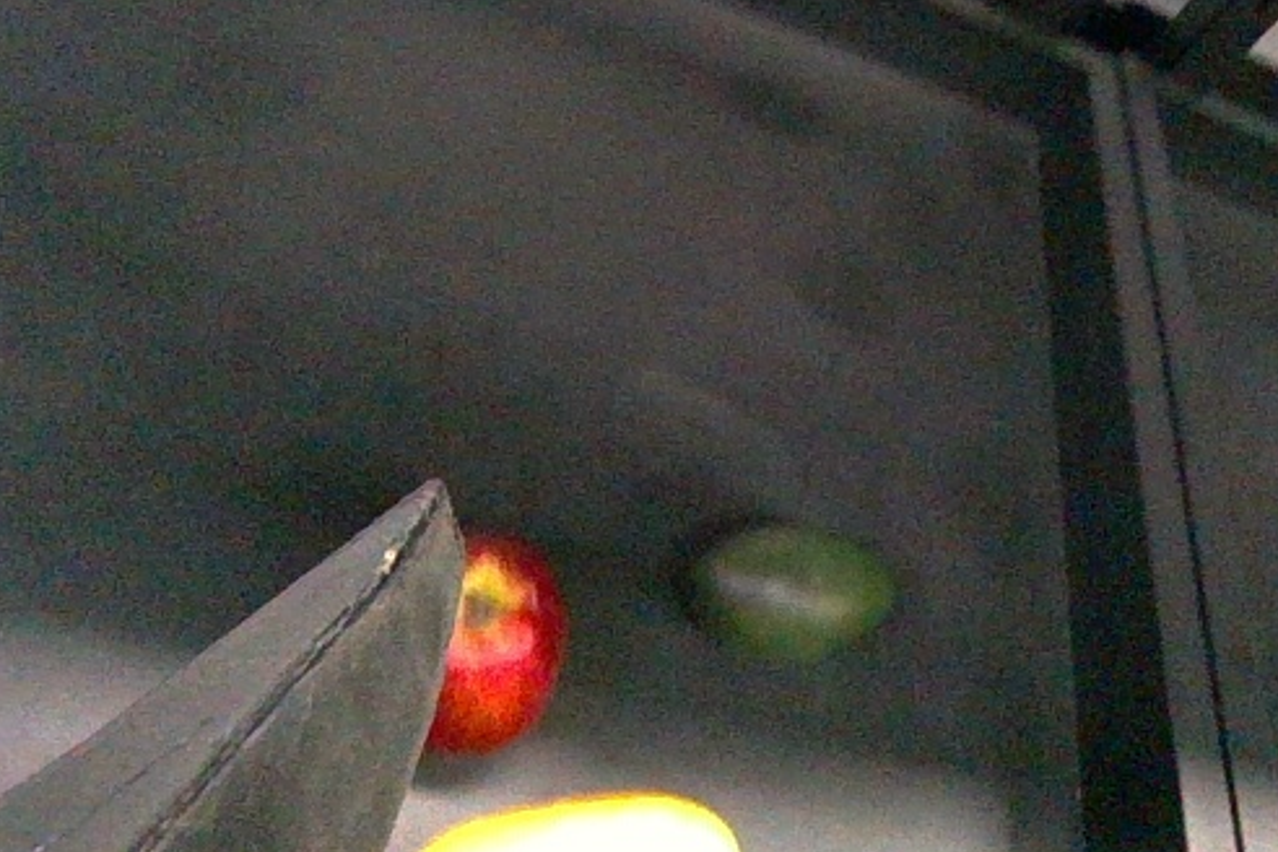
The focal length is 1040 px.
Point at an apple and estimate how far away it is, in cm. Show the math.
Pixel: (492, 645)
Edges: (484, 754), (525, 542)
Size in the image = √((525 - 484)² + (754 - 542)²) = 216 px
Actual size ≈ 7.3 cm
Depth = focal length · actual size / size in the image = 1040 · 7.3 / 216 = 35.1 cm
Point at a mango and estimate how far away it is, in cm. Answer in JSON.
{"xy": [575, 848], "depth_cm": 32.2}
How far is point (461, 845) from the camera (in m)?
0.313
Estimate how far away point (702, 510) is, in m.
0.484
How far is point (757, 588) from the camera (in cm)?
42.4
